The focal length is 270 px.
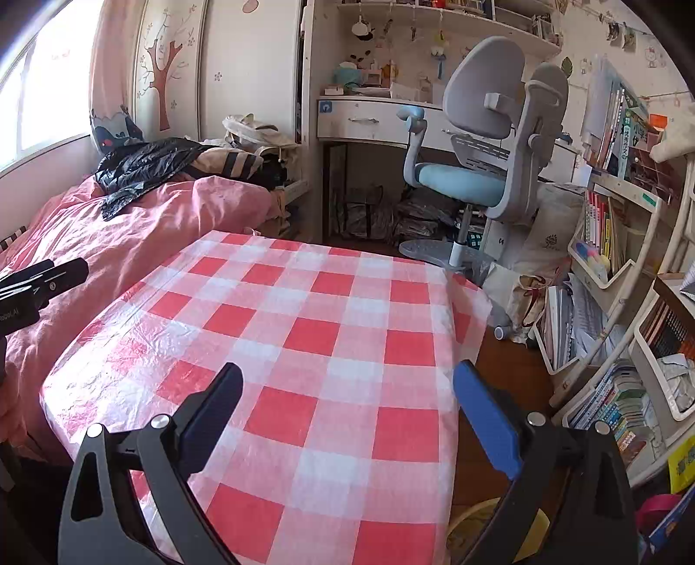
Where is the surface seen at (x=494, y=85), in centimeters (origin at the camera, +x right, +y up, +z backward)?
(36.0, 50.5, -43.0)

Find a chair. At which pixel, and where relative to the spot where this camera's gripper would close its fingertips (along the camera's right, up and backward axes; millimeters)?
(478, 174), offset (344, 346, -466)

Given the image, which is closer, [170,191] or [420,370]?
[420,370]

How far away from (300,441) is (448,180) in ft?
2.239

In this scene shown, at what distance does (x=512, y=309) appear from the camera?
32.75 inches

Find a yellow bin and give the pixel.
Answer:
[478, 522]

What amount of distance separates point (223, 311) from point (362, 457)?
0.829 ft

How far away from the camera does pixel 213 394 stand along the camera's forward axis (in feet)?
0.277

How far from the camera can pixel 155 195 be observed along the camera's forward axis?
1.857 feet

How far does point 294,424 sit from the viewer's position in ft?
0.694

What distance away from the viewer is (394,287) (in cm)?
38.7

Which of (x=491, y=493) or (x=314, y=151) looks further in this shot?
(x=314, y=151)

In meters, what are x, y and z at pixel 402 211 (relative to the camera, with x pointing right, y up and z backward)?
(0.300, 0.442, -1.409)

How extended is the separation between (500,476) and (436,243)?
3.063 ft

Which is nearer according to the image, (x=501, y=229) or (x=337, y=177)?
(x=501, y=229)

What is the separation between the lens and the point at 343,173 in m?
1.571

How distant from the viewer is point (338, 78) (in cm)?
103.7

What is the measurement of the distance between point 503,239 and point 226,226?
3.243 ft

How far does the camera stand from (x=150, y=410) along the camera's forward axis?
195mm
